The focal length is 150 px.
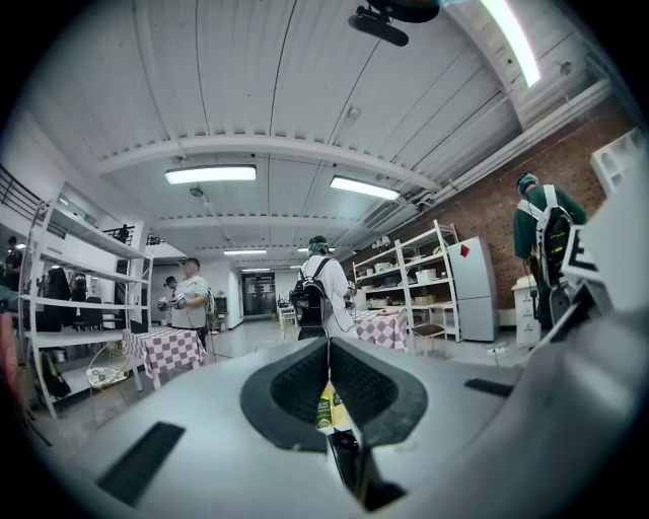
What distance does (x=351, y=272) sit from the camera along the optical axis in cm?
537.4

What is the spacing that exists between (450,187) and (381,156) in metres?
1.370

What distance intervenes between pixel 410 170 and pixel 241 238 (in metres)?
4.524

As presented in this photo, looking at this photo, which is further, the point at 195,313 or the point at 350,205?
the point at 350,205

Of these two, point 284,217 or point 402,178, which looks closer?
point 402,178

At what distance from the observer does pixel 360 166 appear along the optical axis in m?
1.961

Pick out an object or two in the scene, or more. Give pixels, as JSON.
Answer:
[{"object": "bottle", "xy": [321, 410]}]

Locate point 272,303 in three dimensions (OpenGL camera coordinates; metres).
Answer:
(-1.927, -1.575, -5.175)

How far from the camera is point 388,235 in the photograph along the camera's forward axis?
4.214 meters

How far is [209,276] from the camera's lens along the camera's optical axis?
15.405 ft

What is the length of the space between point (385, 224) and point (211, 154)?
3.880 meters

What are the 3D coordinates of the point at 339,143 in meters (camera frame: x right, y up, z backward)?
(0.174, 1.573, -1.771)

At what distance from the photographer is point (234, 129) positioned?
1.308m

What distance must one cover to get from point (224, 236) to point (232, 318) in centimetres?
293.0

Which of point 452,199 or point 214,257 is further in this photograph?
point 214,257

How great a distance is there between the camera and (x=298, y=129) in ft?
4.923

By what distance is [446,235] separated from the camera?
255.7 cm

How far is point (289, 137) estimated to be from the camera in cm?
158.8
